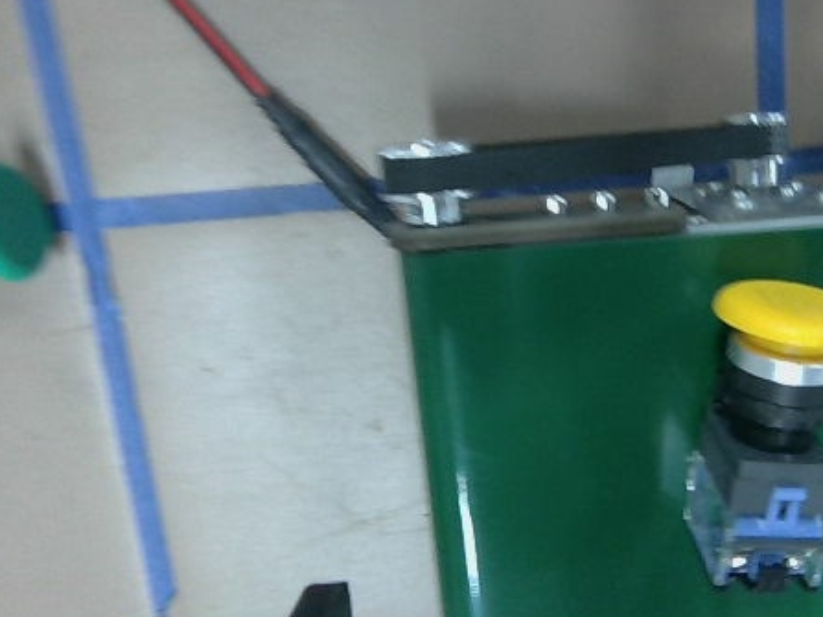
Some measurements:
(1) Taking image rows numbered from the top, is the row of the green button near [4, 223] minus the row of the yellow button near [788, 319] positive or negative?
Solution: negative
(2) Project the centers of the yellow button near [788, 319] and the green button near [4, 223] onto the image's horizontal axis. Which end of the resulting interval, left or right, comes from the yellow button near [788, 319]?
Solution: right
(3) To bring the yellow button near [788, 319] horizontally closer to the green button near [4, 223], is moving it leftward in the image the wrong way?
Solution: no
